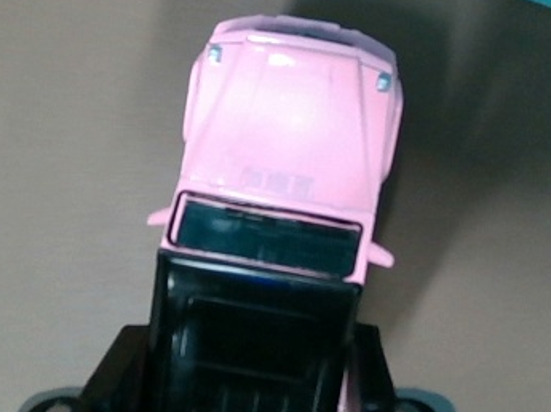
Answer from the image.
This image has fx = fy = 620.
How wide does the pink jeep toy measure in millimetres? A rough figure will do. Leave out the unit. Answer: 47
